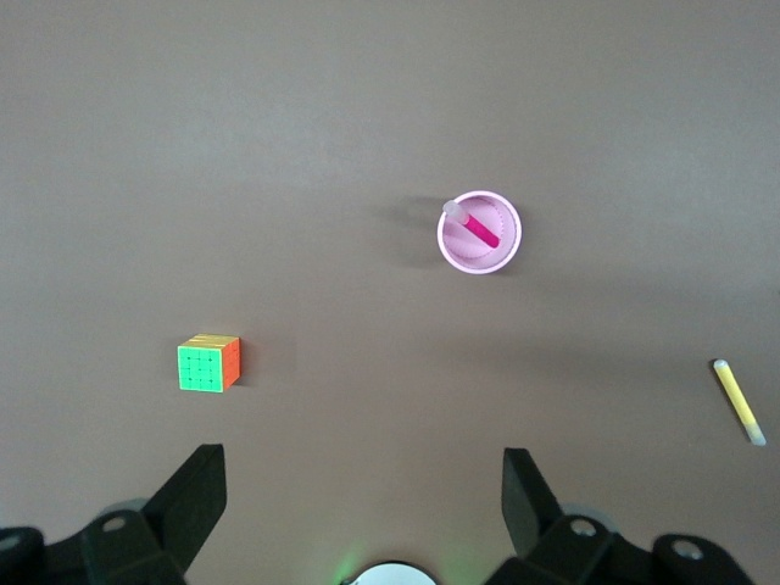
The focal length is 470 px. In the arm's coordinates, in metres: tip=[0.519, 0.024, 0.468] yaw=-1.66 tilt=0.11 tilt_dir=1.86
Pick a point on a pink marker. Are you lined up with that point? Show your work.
Pink marker: pixel (453, 210)
Spot straight below the gripper: (421, 299)
Error right in the picture ≈ 0.040 m
Error up in the picture ≈ 0.110 m
Picture right, in the arm's axes = (cos(yaw), sin(yaw)) = (cos(-1.66), sin(-1.66)) = (-0.089, -0.996)
Picture up, in the arm's axes = (-sin(yaw), cos(yaw)) = (0.996, -0.089)
Move = error right × picture right + error up × picture up = 0.040 × (-0.089, -0.996) + 0.110 × (0.996, -0.089) = (0.106, -0.050) m
New position = tip + move = (0.519, 0.024) + (0.106, -0.050) = (0.625, -0.026) m
Distance to move = √(0.106² + (-0.050)²) = 0.117 m
Lined up (within 0.02 m)? 0.117 ≥ 0.02, so no
